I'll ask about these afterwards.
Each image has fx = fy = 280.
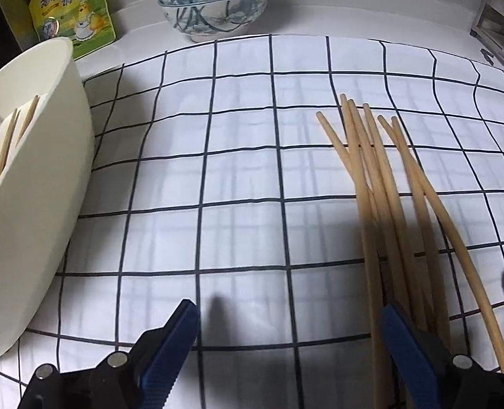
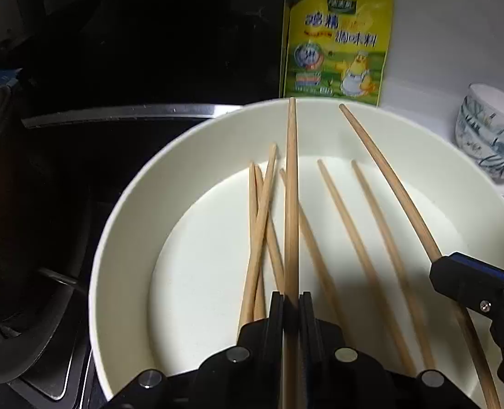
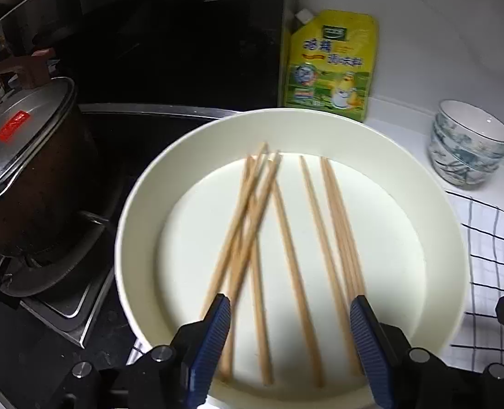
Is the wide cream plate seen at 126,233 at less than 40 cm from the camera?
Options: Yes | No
Yes
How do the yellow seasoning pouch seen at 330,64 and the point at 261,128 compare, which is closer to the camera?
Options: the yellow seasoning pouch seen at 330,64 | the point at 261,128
the point at 261,128
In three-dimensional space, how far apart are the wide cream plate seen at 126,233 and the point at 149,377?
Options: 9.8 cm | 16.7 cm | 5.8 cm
16.7 cm
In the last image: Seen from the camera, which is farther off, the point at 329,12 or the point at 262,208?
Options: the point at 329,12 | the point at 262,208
the point at 329,12
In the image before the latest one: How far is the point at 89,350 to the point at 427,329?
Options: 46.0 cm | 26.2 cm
26.2 cm
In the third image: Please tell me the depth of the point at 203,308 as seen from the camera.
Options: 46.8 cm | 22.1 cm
22.1 cm
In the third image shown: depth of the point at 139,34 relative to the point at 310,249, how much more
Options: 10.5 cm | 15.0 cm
10.5 cm
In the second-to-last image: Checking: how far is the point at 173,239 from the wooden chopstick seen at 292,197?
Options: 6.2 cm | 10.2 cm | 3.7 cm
10.2 cm
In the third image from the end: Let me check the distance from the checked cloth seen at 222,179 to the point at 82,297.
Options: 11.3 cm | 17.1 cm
11.3 cm
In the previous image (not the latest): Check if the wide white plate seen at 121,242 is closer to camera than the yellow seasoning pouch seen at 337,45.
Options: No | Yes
Yes
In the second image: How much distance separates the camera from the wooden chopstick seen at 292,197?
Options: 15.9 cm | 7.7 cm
15.9 cm
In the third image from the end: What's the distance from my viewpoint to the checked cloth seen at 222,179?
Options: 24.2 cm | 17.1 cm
17.1 cm
